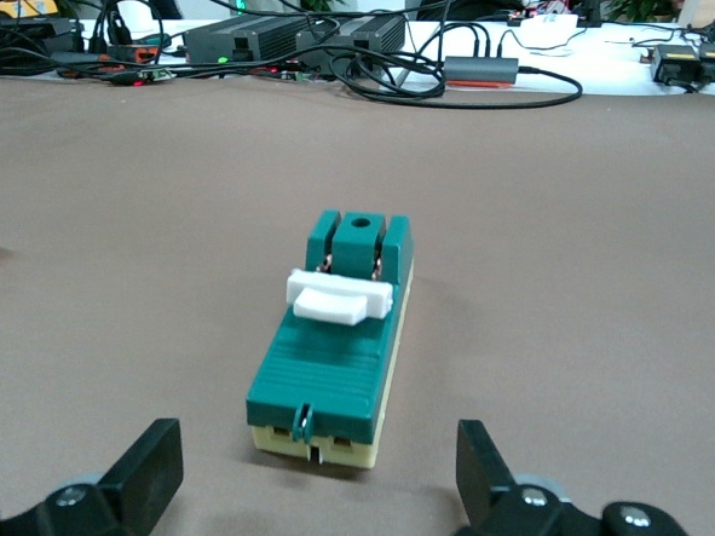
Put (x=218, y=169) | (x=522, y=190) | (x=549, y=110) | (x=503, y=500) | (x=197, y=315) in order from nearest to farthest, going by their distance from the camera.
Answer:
1. (x=503, y=500)
2. (x=197, y=315)
3. (x=522, y=190)
4. (x=218, y=169)
5. (x=549, y=110)

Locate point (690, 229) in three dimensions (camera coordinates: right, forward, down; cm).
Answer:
(21.0, 29.4, -2.4)

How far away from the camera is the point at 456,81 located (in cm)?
61.7

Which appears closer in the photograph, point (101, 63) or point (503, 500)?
point (503, 500)

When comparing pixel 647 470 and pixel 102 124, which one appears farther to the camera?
pixel 102 124

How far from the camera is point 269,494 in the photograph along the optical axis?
157mm

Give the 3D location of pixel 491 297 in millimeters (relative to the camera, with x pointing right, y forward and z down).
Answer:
(70, 243, 15)

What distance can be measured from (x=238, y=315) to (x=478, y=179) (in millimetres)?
219

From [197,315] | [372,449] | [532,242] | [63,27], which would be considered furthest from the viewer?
[63,27]

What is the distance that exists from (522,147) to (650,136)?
12.6 cm

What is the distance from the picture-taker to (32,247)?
0.966ft

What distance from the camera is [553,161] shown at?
389mm

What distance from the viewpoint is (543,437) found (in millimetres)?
173

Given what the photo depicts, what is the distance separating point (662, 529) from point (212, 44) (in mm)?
766

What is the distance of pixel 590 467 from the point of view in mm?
162

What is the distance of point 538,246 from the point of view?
0.924 feet

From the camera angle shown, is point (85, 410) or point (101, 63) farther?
point (101, 63)

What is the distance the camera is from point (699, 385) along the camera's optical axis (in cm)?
19.0

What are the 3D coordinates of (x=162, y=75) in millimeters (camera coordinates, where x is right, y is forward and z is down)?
(-268, 645, -265)

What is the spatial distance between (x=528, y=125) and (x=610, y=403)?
1.145 ft

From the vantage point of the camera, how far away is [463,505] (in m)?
0.152

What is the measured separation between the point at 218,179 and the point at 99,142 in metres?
0.170

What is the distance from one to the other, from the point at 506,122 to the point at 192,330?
0.378 metres
